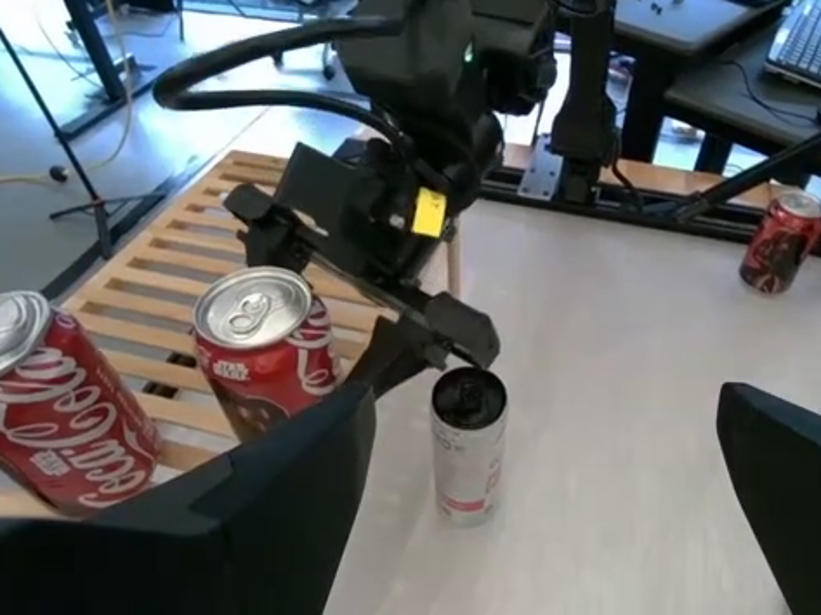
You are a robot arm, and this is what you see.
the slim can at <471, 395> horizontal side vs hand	left
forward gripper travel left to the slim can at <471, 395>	260 mm
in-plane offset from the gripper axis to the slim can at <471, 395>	left 24 mm, down 140 mm
